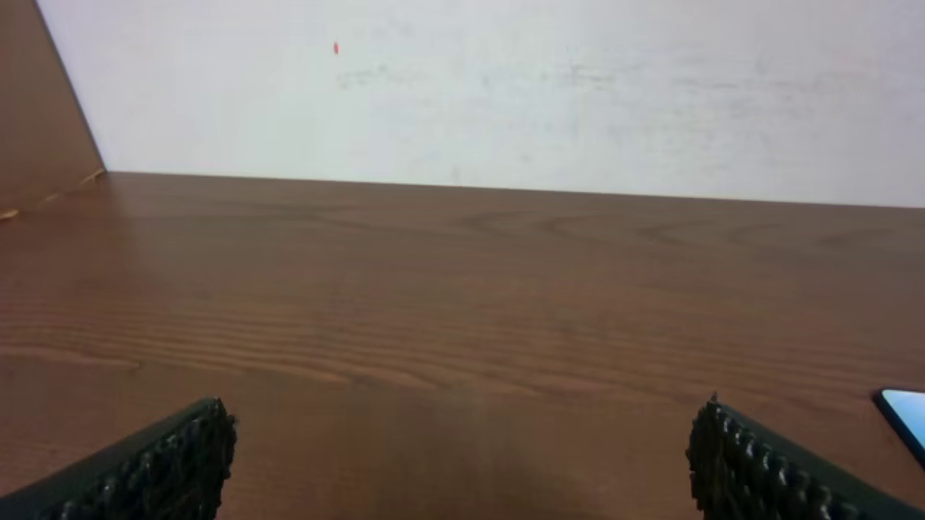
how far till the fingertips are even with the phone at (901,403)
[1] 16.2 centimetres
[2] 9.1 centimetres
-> [1]
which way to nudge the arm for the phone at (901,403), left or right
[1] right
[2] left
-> [1]
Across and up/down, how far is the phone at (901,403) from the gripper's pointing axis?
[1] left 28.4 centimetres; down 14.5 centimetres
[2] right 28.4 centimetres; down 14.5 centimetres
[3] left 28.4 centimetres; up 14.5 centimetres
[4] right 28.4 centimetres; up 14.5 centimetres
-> [2]
